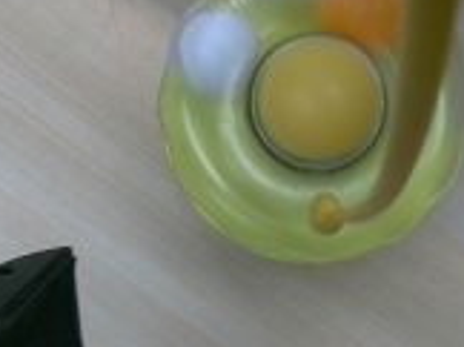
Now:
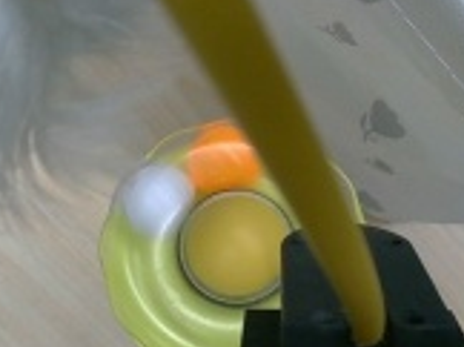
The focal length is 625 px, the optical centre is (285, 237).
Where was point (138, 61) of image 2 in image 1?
out of view
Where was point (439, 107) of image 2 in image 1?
out of view
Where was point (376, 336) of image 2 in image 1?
on the gripper
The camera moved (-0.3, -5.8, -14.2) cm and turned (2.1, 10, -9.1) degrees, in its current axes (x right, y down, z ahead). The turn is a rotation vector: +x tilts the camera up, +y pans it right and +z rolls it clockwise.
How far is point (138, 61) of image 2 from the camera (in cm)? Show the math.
Match in image 1: out of view, so can't triangulate
Depth by eye ≈ 34.6 cm
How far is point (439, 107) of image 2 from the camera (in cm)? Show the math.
Match in image 1: out of view, so can't triangulate
Depth by eye ≈ 21.7 cm
